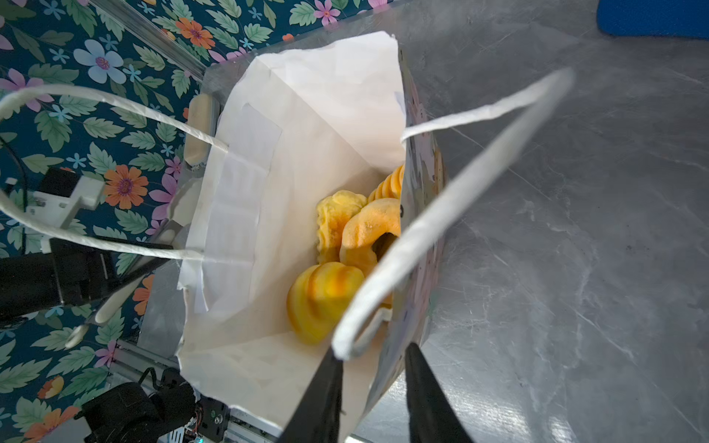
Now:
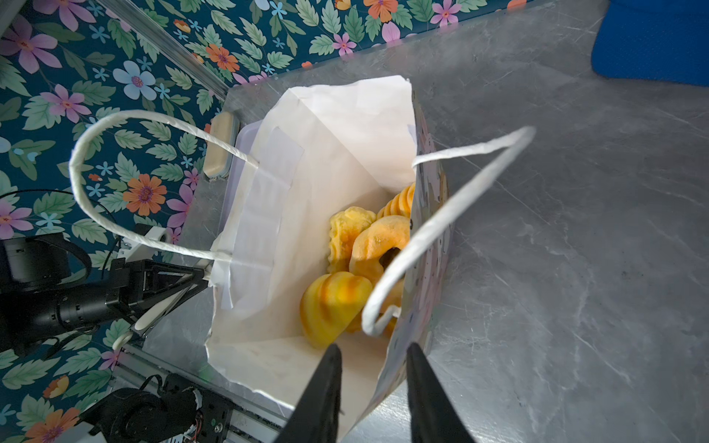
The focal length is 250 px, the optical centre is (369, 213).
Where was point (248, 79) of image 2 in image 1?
[226, 56]
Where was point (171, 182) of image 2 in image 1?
[151, 172]
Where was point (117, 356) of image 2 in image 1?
[112, 353]
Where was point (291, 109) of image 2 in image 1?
[261, 82]
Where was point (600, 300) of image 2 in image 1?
[603, 276]
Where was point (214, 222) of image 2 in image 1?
hidden
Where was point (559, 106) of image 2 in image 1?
[561, 70]
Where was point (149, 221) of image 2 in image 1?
[131, 214]
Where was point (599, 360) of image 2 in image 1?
[601, 337]
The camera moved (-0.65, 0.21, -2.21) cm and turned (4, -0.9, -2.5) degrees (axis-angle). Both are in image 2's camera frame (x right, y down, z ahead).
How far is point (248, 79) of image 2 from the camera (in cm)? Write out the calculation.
Match in image 1: (226, 56)
Lens distortion: small, but non-square pixels can throw off triangulation
Depth ≈ 77.7 cm
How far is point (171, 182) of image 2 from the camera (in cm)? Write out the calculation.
Match in image 1: (151, 172)
Lens distortion: small
Corrected for the turn = (151, 172) rotated by (-4, 0.9, 2.5) degrees = (162, 181)
Disparity in x = 162 - 171 = -9 px, too small to triangulate
Depth ≈ 72.3 cm
